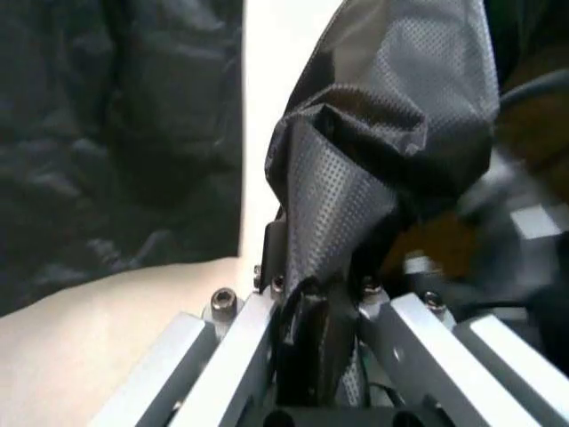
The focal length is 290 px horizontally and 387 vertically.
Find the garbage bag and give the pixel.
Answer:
[356,197]

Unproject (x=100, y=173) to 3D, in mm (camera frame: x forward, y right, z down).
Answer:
(322, -207, -34)

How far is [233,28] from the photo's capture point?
1.159 feet

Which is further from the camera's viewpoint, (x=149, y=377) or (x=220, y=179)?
(x=220, y=179)

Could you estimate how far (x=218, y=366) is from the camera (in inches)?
2.71

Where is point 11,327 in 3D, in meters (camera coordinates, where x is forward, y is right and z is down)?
(0.317, -0.306, 0.095)

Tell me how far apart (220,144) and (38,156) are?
7.36 inches

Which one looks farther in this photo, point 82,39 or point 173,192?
point 173,192

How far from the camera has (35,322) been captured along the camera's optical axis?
0.328m

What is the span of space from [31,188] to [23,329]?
0.458ft

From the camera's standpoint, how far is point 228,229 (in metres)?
0.409

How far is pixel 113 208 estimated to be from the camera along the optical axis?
13.24 inches

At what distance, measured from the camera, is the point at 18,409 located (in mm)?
337

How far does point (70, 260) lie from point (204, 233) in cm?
15.2

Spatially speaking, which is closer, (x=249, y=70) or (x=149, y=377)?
(x=149, y=377)

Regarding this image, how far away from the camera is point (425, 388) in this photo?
0.070 metres

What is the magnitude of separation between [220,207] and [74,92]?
0.187 m

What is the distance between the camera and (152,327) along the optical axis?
40.5 cm
